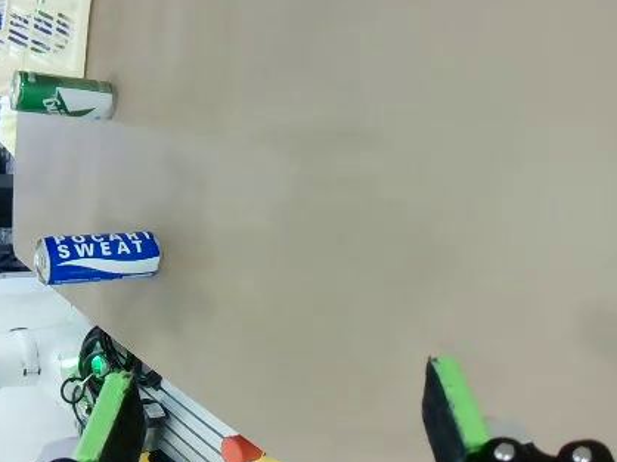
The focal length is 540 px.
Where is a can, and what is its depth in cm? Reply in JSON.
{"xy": [115, 256], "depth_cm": 51.6}
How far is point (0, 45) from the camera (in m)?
0.663
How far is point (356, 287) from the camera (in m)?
0.350
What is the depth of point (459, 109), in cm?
28.2
